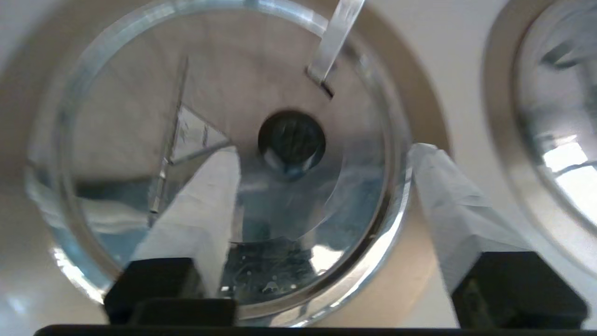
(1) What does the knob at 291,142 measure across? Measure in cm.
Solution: Approximately 4.3 centimetres
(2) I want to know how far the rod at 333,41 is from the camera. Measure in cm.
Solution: Approximately 21.8 centimetres
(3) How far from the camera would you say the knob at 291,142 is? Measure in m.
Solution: Approximately 0.196 metres
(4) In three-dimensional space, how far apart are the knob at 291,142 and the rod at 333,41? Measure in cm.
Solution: Approximately 8.3 centimetres
